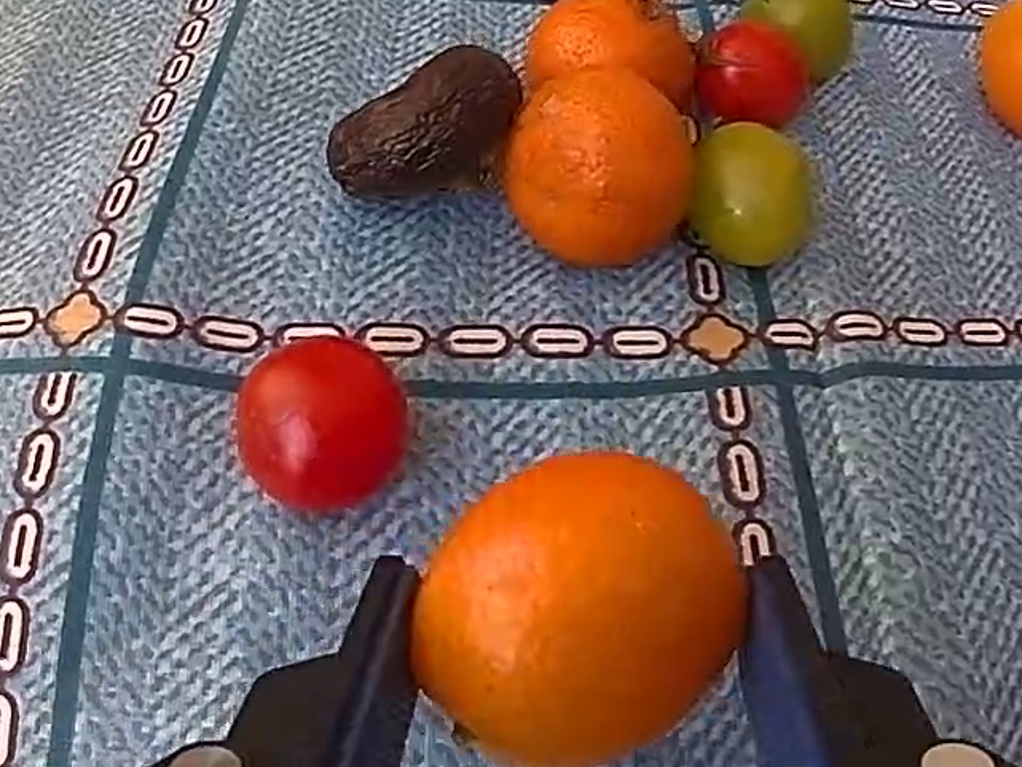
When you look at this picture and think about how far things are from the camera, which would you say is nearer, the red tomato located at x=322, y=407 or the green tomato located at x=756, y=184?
The red tomato is the nearer one.

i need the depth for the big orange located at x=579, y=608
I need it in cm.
Roughly 10.5 centimetres.

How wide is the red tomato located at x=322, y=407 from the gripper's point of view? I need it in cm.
The red tomato located at x=322, y=407: about 2.9 centimetres.

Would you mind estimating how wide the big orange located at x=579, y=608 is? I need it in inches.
That'd be about 1.6 inches.

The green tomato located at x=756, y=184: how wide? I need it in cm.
roughly 2.5 centimetres

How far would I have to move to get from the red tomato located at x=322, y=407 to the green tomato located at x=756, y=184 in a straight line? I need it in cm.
Around 9.8 centimetres.

